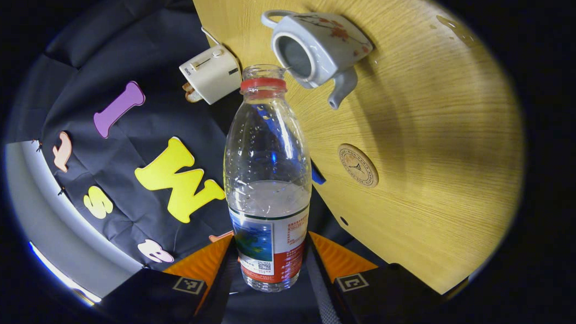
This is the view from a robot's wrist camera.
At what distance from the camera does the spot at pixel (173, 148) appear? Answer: roughly 539 mm
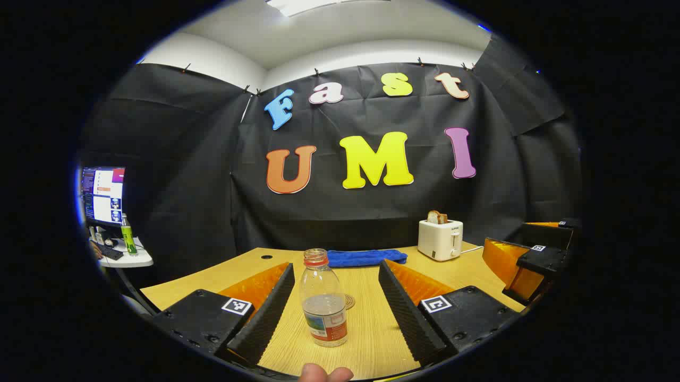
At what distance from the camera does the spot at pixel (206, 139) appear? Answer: roughly 721 mm
